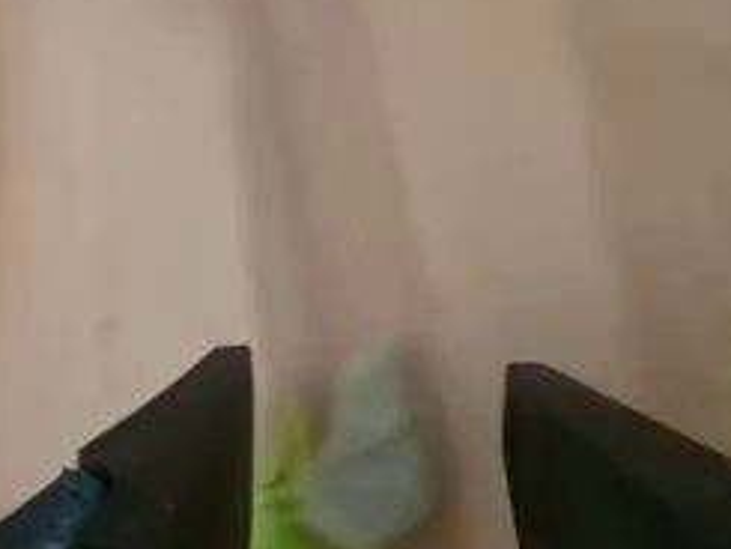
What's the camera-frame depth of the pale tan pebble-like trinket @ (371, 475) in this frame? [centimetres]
11 cm.
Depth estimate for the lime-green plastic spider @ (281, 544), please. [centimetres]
11 cm.
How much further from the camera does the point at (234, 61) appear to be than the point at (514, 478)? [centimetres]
3 cm.
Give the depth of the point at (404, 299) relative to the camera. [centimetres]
12 cm.
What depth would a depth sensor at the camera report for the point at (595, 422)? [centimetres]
9 cm.
